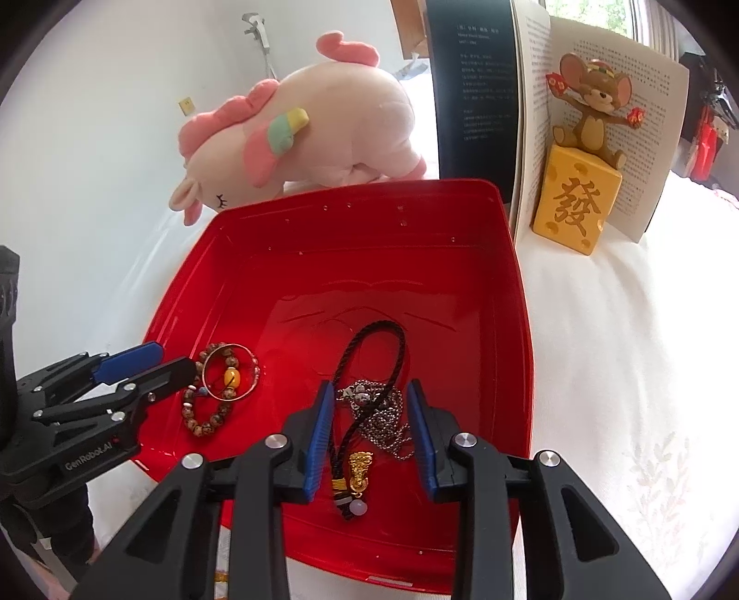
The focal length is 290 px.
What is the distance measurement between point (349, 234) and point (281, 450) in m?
0.201

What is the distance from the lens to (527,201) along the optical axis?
0.608 ft

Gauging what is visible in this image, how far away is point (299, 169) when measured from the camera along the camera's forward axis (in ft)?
0.872

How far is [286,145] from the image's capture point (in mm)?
220

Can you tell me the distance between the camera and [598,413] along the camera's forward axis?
0.131 metres

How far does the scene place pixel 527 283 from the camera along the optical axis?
19.7 cm

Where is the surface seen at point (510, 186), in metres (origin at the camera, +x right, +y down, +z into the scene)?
(0.134, -0.121, 0.225)

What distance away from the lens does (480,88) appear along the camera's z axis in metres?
0.148

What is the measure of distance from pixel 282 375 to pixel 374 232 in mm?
138

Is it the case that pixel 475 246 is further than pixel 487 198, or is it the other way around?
pixel 475 246

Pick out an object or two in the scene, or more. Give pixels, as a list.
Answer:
- open book (653, 92)
- black cord (369, 369)

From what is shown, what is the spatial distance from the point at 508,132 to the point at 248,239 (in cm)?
26.6

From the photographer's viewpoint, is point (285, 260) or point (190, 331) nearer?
point (190, 331)

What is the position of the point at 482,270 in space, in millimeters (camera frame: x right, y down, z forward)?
(88, -34, 206)

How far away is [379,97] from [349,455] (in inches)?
12.04

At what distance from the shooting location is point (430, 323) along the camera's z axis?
7.77 inches

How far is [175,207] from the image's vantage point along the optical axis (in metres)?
0.247

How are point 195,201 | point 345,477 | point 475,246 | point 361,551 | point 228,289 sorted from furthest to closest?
point 195,201 → point 228,289 → point 475,246 → point 345,477 → point 361,551
